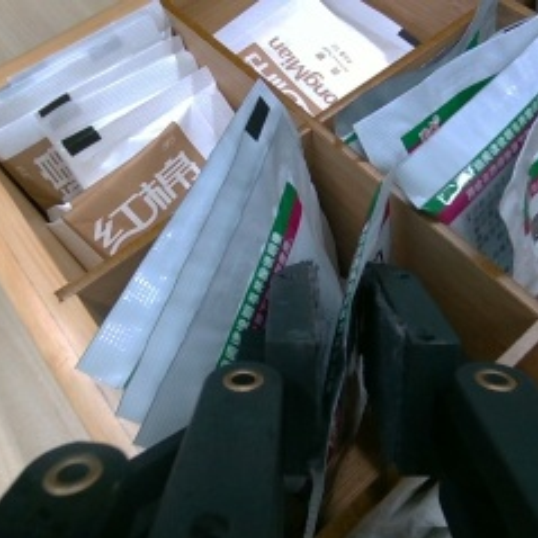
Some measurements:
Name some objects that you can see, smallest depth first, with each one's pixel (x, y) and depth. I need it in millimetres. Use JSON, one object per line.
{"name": "white tea bag", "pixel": [266, 217], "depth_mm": 99}
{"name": "white tea bag", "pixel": [482, 25], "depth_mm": 128}
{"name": "white tea bag", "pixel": [91, 154], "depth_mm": 145}
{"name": "white tea bag", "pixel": [302, 50], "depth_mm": 165}

